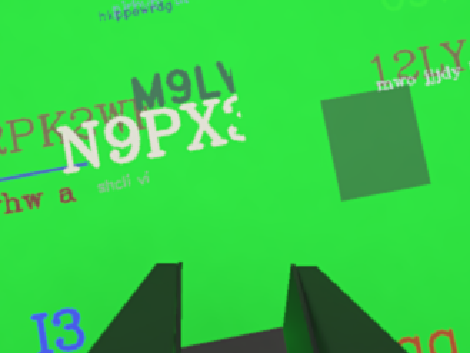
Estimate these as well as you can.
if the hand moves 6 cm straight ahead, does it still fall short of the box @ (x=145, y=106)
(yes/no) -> No.
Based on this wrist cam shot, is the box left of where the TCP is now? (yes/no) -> Yes.
